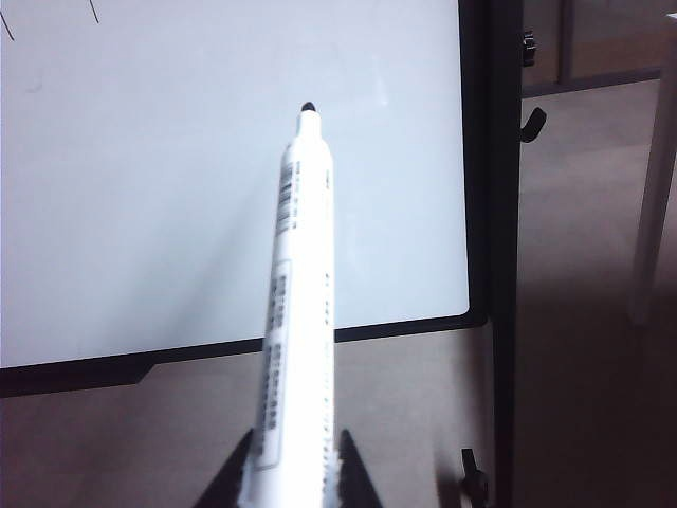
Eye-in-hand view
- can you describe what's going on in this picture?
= a white marker with a black tip is held up in front of the camera, pointing toward a whiteboard with a dark frame. there are a few short dark strokes at the top left of the board. the floor and some dim background show around the board's edges.
- Which one is closer to the lens, the surface at [12, 305] or the marker pen near [297, 307], in this image?
= marker pen near [297, 307]
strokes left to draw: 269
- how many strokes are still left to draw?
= there are 269 strokes left to draw.
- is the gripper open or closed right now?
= closed around a marker
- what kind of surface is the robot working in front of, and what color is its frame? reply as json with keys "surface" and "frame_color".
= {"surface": "whiteboard", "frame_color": "black"}
- Please determine how far apart the surface at [622, 83] and the surface at [12, 305] are. Give it in m. Number only.
= 3.222
